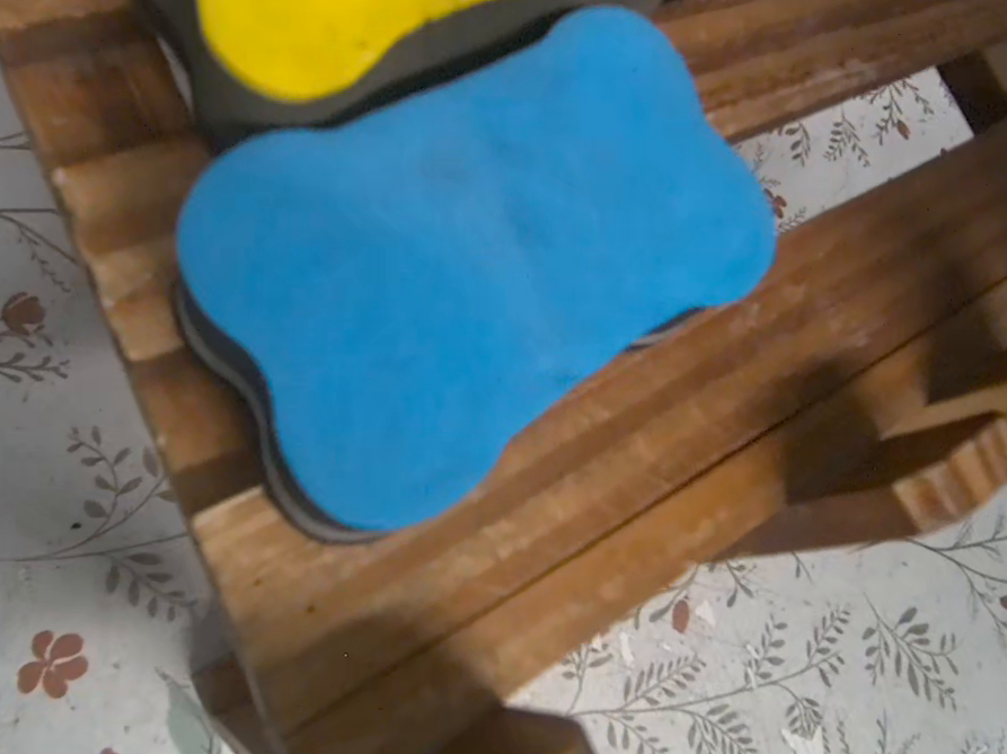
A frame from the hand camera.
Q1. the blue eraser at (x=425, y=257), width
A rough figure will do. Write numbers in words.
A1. Four centimetres

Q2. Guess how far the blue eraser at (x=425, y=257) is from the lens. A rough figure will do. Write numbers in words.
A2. Eight centimetres

